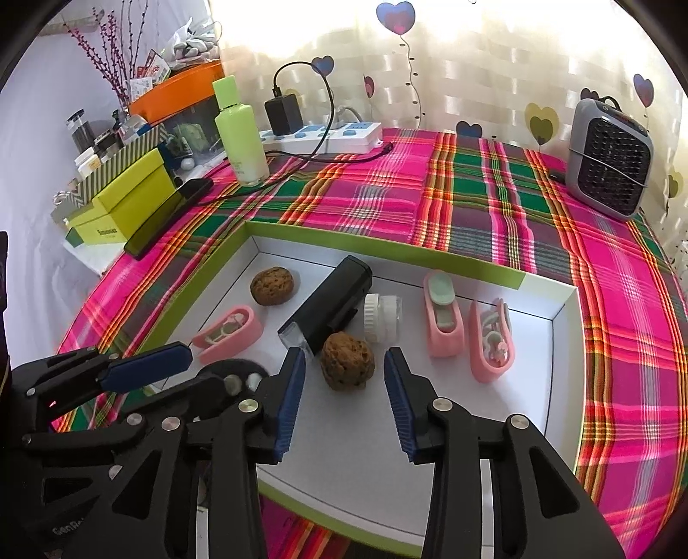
Question: Report the depth value at the yellow-green box seen at (125, 198). A rough figure will do.
Answer: 12 inches.

Question: The white cap seen at (383, 316) from the yellow-green box seen at (125, 198), distance? A rough figure will do.
Answer: 17 inches.

Question: How much distance lies between the spot at pixel (469, 97) and the walnut seen at (347, 361), point to point? A rough figure will do.
Answer: 17 inches.

Question: Depth estimate for the white cap seen at (383, 316), please. A rough figure will do.
Answer: 5 inches.

Question: Which is the more faraway one, the spot at pixel (500, 439) or the walnut seen at (347, 361)?
Answer: The walnut seen at (347, 361).

Question: Determine whether the spot at pixel (345, 219) is positioned at a distance of less than 20 inches from the camera. Write 1 for yes and 0 for no.
Answer: 1

Question: I want to know how far the spot at pixel (469, 97) is from the camera. A rough figure will do.
Answer: 12 inches.

Question: Find the depth of the spot at pixel (276, 140). A rough figure will do.
Answer: 14 inches.

